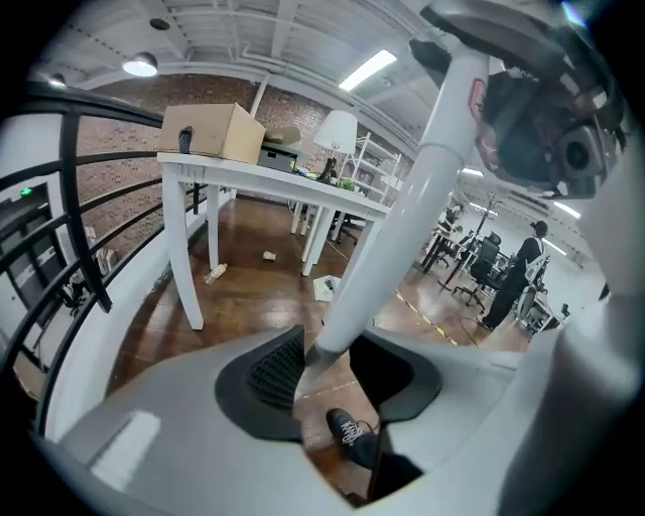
Give me the depth of point 239,126. Use a full sentence.
Relative to the camera, point 239,126 sits at a depth of 0.29m.

Of point 387,146 and point 430,324, which has the smaller depth? Use a full sentence.
Between point 430,324 and point 387,146, the nearer to the camera turns out to be point 430,324.

Please tell me whether point 230,133 or point 282,225 is farther from the camera. Use a full sentence.
In this photo, of point 230,133 and point 282,225, the more distant one is point 282,225.

So how far away from us is point 291,220 in this picture? Use a full sentence.
The distance from the camera to point 291,220 is 2.62m.

Please tell me the depth of point 297,233 as seen from the camera. Use a full sentence.
The depth of point 297,233 is 2.15m.

